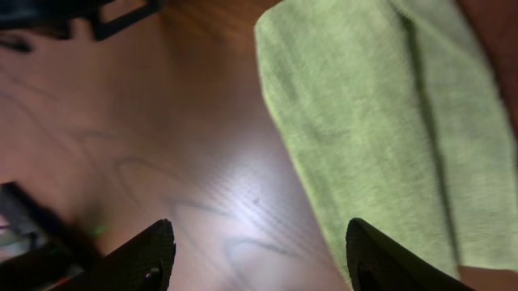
end effector to the cloth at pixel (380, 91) axial = 18 cm
the cloth lateral offset from jaws = Right: 12 cm
